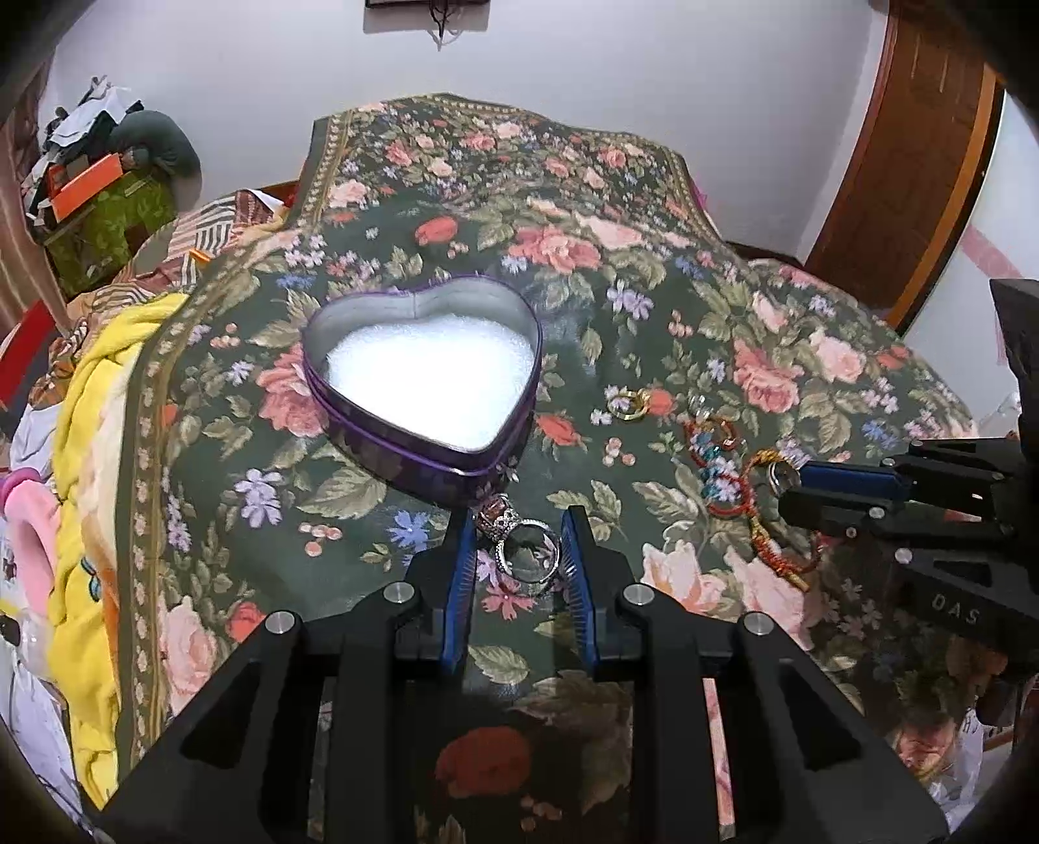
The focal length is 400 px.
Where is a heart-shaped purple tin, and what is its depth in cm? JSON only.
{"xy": [449, 476], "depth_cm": 12.8}
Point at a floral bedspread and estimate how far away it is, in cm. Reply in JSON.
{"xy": [243, 517], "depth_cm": 11.7}
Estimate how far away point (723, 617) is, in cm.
12.4
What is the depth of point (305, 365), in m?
0.135
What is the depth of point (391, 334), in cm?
16.7
